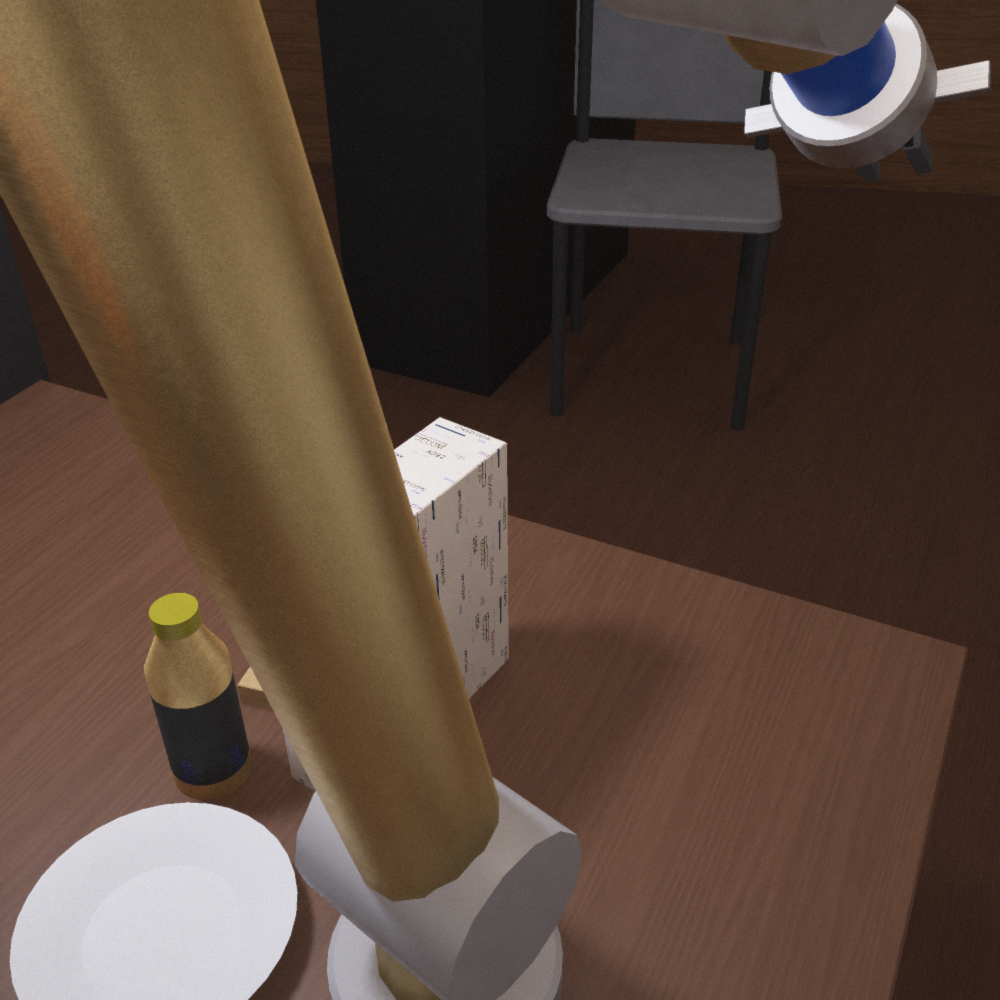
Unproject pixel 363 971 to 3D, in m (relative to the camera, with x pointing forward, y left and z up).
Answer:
(0.615, 0.076, -0.262)

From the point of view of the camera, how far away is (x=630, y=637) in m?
0.880

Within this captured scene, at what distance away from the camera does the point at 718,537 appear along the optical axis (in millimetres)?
2013

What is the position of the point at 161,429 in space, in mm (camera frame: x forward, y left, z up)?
(312, 96, 20)

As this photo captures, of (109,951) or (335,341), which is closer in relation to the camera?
(335,341)

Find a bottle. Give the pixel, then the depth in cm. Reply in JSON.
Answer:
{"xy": [195, 701], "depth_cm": 70.0}

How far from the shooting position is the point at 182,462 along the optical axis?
321 millimetres

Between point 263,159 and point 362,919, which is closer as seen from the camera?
point 263,159

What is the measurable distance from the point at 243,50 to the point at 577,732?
617mm

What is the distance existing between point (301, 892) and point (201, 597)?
1.010 feet

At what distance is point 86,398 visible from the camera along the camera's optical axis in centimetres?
118.7

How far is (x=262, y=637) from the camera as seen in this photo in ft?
1.250

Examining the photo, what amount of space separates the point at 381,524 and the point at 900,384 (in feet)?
7.518

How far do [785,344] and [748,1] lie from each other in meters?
2.240

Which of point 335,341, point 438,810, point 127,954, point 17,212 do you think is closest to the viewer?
point 17,212

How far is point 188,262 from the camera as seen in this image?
274 mm

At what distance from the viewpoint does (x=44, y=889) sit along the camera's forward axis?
678 millimetres

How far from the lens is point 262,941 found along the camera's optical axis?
0.654 meters
